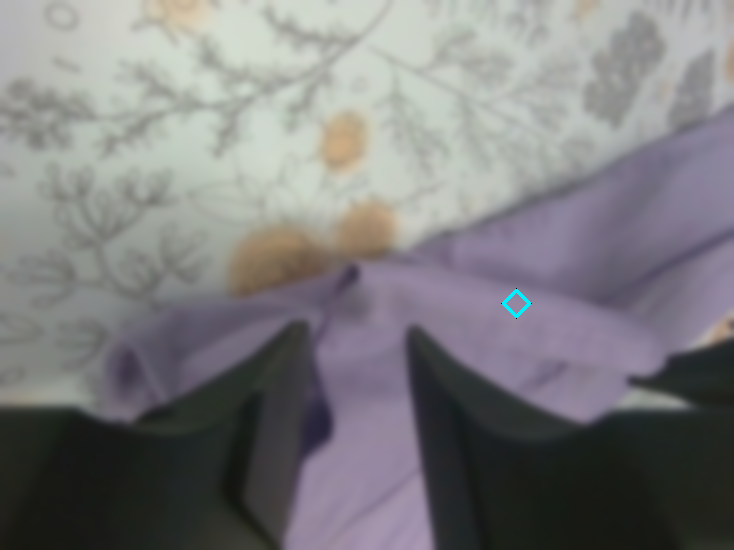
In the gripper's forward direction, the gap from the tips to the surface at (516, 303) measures 1.5 inches.
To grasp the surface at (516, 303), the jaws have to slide right.
